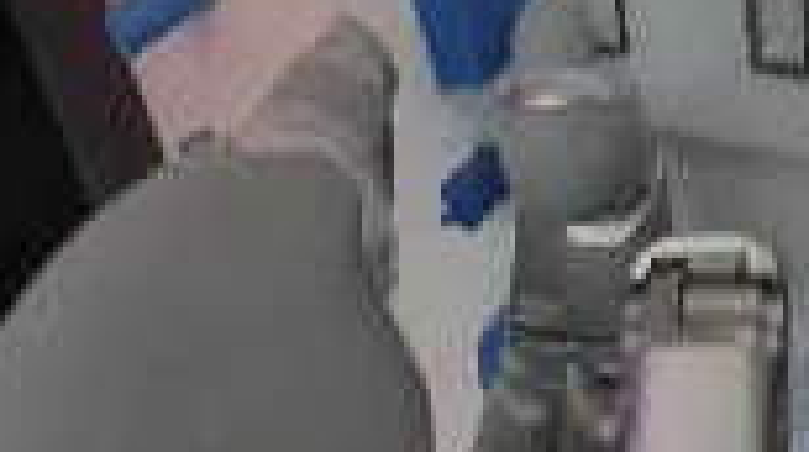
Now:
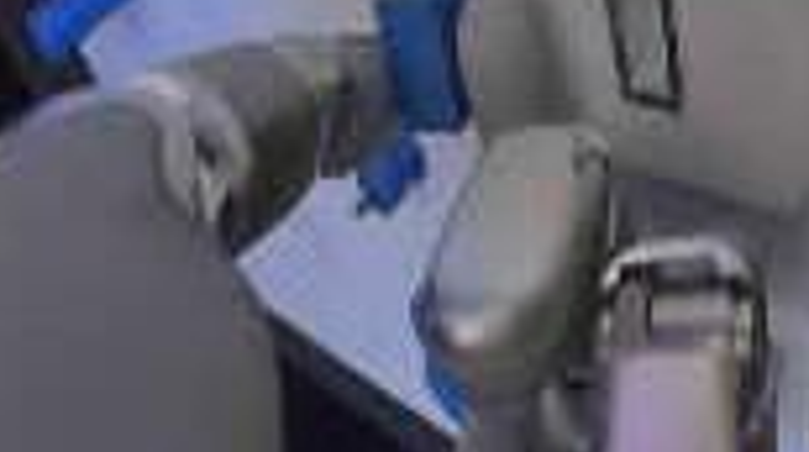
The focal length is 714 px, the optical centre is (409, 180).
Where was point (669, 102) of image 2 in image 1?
[801, 70]
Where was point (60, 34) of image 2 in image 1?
[136, 25]
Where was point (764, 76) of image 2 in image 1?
out of view
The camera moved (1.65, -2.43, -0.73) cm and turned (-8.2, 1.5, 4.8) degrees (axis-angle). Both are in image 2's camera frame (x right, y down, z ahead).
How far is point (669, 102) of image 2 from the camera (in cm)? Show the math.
In image 1: (801, 70)
Lens distortion: too large to triangulate
Depth by eye ≈ 11.2 cm
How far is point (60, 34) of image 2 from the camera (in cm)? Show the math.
In image 1: (136, 25)
Lens distortion: too large to triangulate
Depth by eye ≈ 21.5 cm
